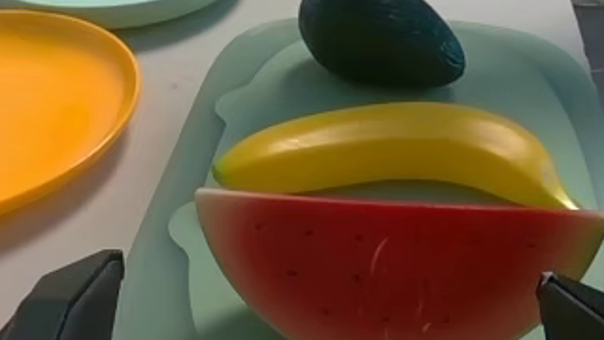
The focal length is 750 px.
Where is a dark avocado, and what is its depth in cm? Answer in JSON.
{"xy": [370, 31], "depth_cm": 37.2}
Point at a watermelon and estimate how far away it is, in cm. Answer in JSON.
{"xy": [395, 286], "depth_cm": 23.5}
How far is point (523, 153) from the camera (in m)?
0.323
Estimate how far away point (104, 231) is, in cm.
32.7
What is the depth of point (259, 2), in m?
0.489
